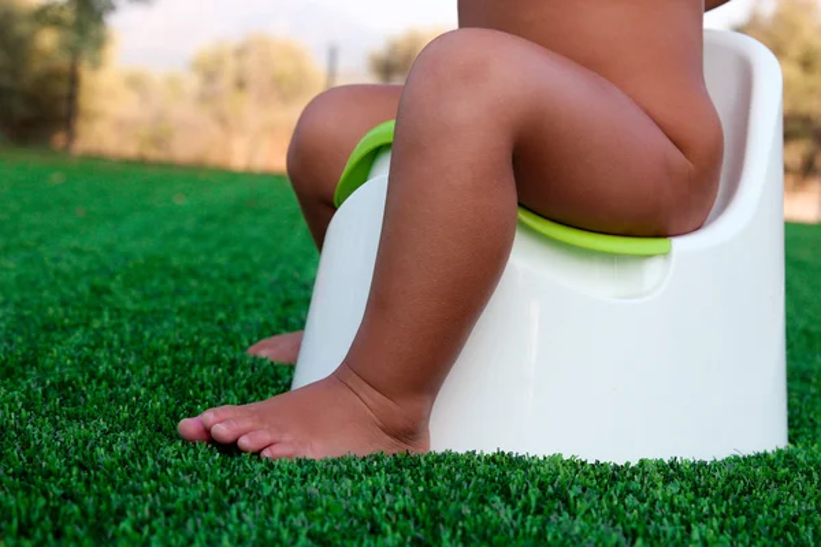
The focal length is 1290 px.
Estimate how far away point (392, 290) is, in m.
0.652
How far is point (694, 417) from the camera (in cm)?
71.7
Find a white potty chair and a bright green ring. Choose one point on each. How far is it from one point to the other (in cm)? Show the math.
White potty chair: pixel (605, 309), depth ≈ 69.8 cm
Bright green ring: pixel (526, 216), depth ≈ 69.5 cm
Offset in the image plane ≈ 6.6 cm
Depth offset = 69.8 - 69.5 = 0.3 cm
Total distance = √(offset in the image plane² + depth offset²) = √(6.6² + 0.3²) = 6.6 cm
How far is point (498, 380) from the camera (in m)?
0.689
